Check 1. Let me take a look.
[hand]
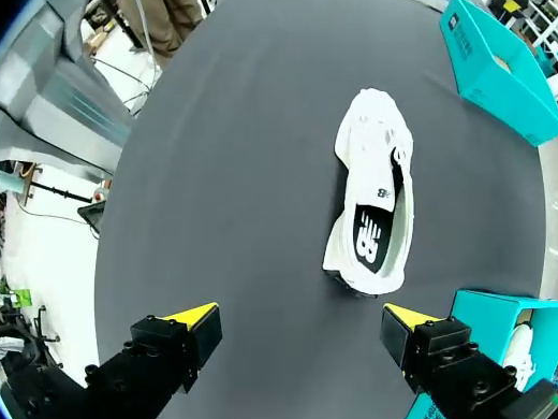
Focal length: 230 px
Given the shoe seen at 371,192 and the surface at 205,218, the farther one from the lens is the surface at 205,218.
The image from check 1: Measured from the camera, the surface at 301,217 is 31.2 centimeters away.
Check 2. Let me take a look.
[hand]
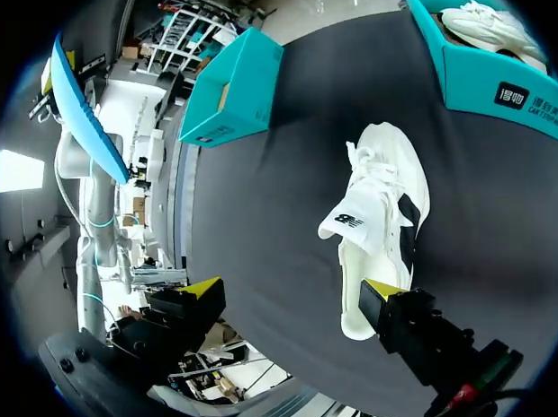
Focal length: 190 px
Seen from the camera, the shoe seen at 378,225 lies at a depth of 15.6 centimeters.
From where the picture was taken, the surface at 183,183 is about 114.7 centimeters away.
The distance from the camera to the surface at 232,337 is 121.2 centimeters.
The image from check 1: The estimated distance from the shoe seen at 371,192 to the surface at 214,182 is 22.8 centimeters.
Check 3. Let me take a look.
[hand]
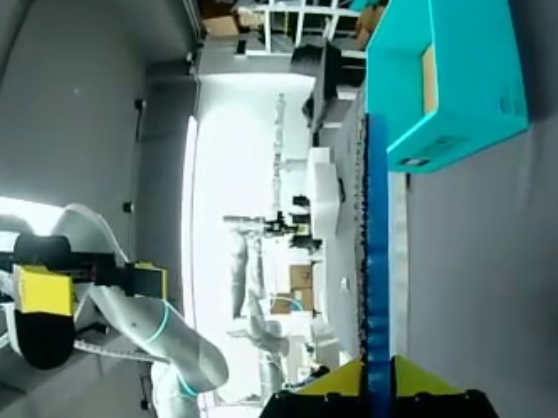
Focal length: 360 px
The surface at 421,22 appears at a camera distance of 60.1 centimeters.
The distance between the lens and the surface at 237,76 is 501.3 centimeters.
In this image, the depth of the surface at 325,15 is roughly 418.3 centimeters.
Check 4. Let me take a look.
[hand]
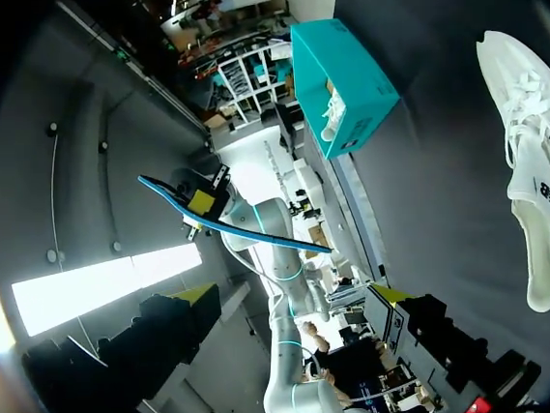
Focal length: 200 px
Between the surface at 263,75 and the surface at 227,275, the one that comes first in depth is the surface at 263,75.
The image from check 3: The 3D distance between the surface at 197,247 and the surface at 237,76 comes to 252.5 centimeters.
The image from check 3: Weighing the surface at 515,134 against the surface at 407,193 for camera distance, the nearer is the surface at 515,134.
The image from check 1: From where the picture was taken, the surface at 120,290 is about 32.5 centimeters away.
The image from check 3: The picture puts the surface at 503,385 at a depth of 38.9 centimeters.
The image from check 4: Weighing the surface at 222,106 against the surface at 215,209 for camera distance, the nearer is the surface at 215,209.
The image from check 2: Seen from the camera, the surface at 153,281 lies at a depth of 170.0 centimeters.
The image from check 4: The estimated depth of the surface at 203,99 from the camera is 303.7 centimeters.
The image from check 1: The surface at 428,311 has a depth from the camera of 26.4 centimeters.
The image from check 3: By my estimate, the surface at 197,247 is 499.1 centimeters from the camera.
